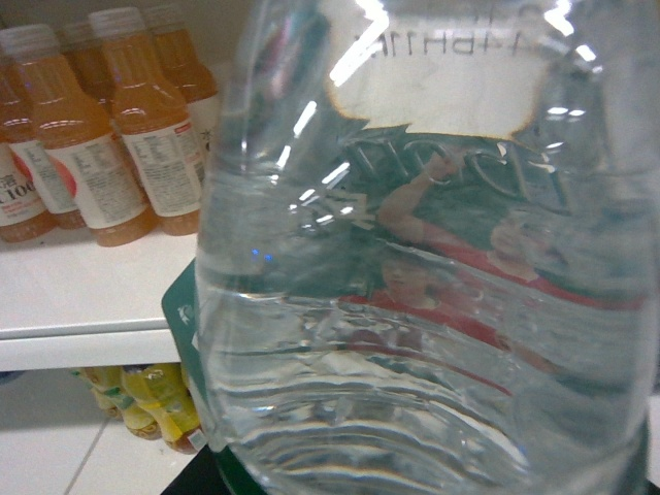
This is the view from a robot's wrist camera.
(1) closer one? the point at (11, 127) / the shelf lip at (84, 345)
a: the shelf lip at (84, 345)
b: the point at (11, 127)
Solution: a
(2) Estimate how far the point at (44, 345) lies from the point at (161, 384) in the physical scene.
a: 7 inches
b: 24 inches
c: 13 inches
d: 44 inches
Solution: a
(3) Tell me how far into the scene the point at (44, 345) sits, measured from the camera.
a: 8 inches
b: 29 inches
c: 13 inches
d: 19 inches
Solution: c
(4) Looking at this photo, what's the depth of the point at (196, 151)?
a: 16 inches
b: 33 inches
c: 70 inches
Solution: a
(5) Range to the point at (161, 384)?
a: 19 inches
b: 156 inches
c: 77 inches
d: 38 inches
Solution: a
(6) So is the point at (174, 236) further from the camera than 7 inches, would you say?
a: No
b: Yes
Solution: b
